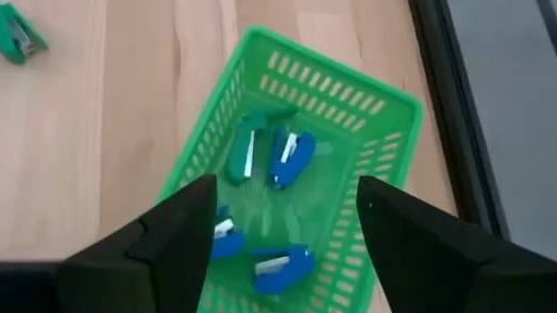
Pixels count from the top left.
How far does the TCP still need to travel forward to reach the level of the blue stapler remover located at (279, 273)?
The axial distance from the jaws to the blue stapler remover located at (279, 273) is 6.6 centimeters.
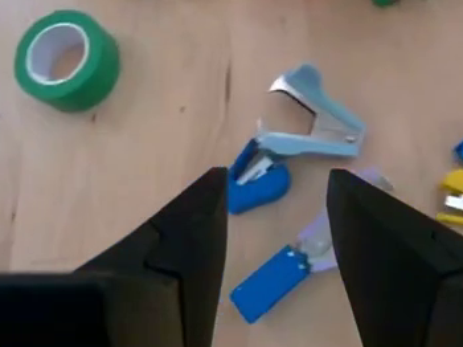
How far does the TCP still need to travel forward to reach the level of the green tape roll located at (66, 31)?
The axial distance from the jaws to the green tape roll located at (66, 31) is 17.4 centimeters.
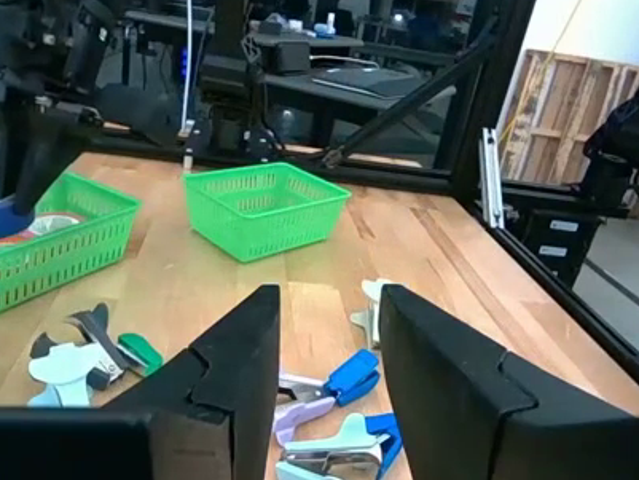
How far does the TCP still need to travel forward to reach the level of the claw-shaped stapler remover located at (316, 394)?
The axial distance from the jaws to the claw-shaped stapler remover located at (316, 394) is 17.7 centimeters.
